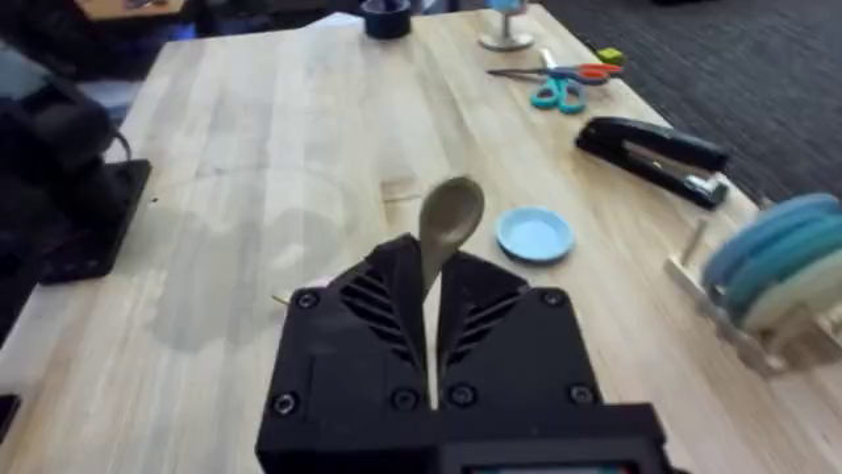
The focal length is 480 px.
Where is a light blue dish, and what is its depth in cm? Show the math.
Position in the image: (534, 236)
Opposite edges: (495, 235), (572, 235)
Span in the image = 572 - 495 = 77 px
Actual span ~ 7.9 cm
Distance from the camera = focal length * actual span / span in the image = 480 * 7.9 / 77 = 49.2 cm
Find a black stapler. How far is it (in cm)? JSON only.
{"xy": [655, 159], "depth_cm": 56.0}
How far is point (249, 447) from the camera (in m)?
0.355
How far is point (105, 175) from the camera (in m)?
0.520
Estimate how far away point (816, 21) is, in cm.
311.5
